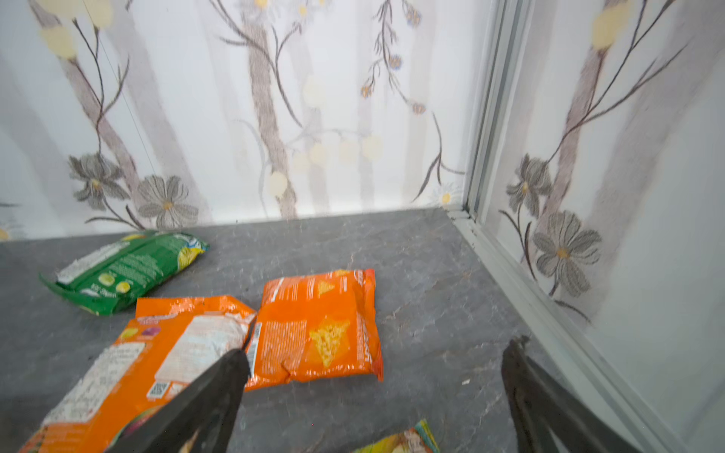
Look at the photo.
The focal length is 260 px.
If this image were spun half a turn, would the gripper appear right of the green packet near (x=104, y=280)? No.
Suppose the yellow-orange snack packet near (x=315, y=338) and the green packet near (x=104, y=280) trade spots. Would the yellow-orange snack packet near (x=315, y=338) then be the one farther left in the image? Yes.
